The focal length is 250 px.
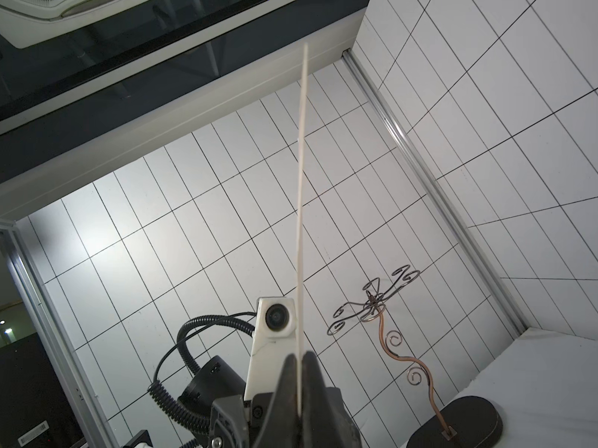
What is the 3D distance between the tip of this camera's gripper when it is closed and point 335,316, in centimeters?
62.9

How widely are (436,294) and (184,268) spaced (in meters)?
0.714

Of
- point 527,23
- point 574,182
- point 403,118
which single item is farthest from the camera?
point 403,118

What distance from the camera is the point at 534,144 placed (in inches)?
19.53

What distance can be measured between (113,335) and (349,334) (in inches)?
23.61

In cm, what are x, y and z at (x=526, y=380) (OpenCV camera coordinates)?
(51.5, 33.2, 56.8)

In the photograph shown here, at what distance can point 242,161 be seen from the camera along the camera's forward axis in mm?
744

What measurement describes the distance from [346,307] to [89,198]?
756 mm

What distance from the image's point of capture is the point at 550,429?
45.9 cm

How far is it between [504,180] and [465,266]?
0.926 ft

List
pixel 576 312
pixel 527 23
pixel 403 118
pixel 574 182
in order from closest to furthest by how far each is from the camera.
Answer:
1. pixel 527 23
2. pixel 574 182
3. pixel 576 312
4. pixel 403 118

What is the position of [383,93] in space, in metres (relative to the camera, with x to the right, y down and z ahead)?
(0.266, -0.386, 0.793)

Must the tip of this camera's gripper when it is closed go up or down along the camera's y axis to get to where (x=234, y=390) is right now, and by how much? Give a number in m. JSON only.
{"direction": "down", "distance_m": 0.110}

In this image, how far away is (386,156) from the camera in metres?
0.809

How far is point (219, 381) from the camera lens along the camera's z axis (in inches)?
10.28

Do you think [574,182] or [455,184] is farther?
[455,184]

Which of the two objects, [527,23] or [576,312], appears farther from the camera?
[576,312]

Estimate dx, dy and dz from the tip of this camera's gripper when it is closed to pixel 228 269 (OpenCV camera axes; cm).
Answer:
(-19.3, 6.5, 58.5)

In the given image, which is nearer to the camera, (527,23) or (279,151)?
(527,23)

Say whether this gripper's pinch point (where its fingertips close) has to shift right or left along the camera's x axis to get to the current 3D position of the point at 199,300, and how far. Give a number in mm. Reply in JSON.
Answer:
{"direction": "left", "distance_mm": 261}

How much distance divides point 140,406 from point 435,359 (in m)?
0.766

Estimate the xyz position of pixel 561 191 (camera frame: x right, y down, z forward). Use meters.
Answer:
(0.516, -0.060, 0.493)

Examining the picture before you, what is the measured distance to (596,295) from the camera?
0.520 metres

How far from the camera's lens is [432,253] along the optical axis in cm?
76.0

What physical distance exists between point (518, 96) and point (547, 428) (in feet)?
1.914

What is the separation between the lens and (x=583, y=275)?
0.525 metres

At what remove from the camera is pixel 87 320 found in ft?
2.052
